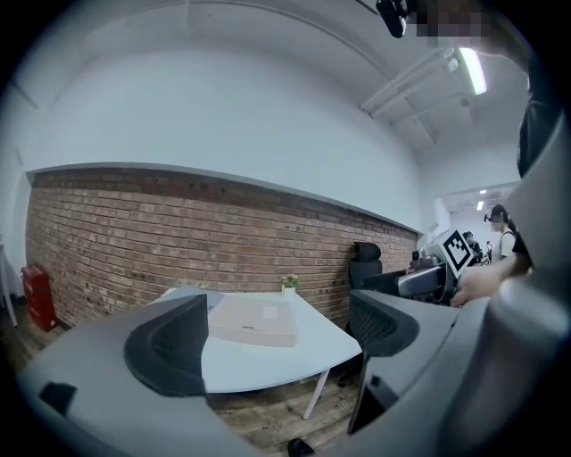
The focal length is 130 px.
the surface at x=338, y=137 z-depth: 97.6 cm
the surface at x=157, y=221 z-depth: 62.6 cm
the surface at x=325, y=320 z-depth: 53.8 cm
